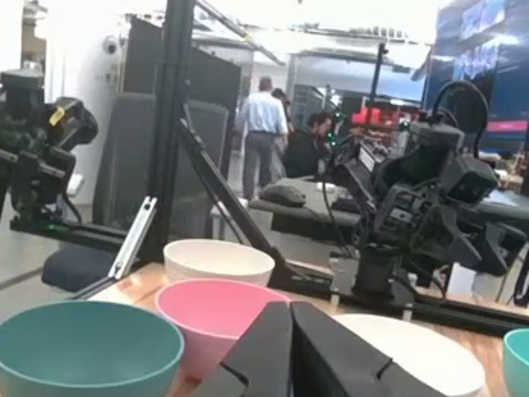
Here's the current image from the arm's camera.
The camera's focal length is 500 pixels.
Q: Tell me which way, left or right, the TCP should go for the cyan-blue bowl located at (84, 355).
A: left
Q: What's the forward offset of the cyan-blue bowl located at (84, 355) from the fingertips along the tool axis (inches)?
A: 11.1
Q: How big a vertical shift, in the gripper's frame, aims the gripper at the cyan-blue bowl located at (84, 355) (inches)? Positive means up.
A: -8.0
